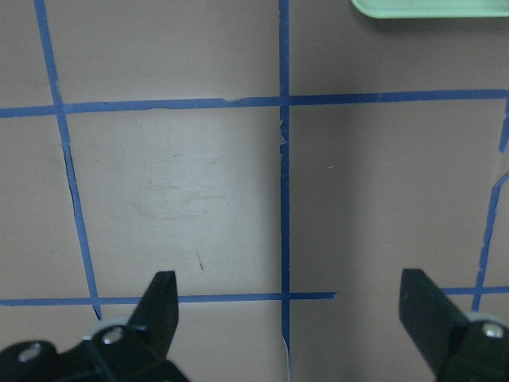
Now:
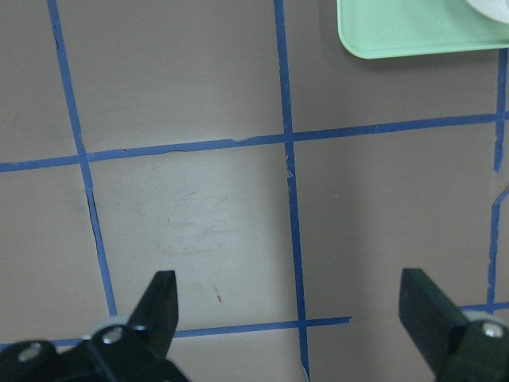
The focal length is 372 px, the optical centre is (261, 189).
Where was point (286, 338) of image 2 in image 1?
[268, 310]
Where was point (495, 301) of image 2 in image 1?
[484, 285]
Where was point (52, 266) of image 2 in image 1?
[25, 223]
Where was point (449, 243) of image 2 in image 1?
[444, 223]
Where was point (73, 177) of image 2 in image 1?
[49, 129]
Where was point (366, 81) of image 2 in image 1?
[372, 44]
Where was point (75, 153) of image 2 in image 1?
[50, 103]
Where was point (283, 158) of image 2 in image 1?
[277, 123]
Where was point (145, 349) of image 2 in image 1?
on the gripper
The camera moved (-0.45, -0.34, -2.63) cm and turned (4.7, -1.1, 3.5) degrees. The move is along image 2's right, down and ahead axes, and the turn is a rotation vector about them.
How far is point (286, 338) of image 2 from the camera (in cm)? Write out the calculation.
Same point in image 1: (268, 310)
Lens distortion: small
Without the rotation = (268, 310) rotated by (-4.7, 1.1, -3.5) degrees = (284, 344)
Disparity in y = 344 - 338 = 6 px, too small to triangulate
Estimated depth ~ 48.0 cm
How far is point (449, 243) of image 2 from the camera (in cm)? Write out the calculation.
Same point in image 1: (444, 223)
Lens distortion: small
Without the rotation = (444, 223) rotated by (-4.7, 1.1, -3.5) degrees = (458, 243)
Disparity in x = 458 - 449 = 9 px, too small to triangulate
Estimated depth ~ 45.2 cm
